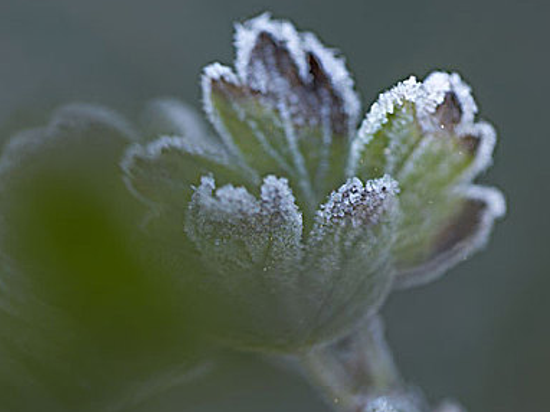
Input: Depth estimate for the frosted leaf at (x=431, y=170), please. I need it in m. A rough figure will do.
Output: 0.11 m.
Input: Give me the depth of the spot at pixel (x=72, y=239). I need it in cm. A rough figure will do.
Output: 10 cm.
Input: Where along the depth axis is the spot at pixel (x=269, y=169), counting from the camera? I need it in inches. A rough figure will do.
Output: 4 in.
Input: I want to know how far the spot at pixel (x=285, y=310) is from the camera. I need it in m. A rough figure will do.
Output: 0.11 m.
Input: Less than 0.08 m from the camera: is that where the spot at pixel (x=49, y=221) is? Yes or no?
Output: No.
